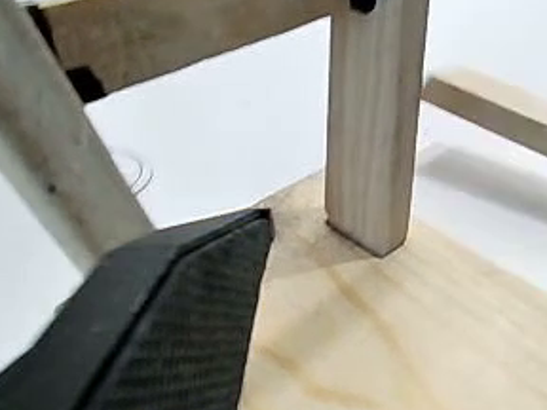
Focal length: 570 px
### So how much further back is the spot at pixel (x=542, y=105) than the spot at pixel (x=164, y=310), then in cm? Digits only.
20.7

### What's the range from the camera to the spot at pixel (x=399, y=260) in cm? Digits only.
24.7

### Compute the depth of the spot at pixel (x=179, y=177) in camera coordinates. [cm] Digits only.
33.2

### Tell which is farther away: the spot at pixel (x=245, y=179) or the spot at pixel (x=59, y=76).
spot at pixel (x=245, y=179)

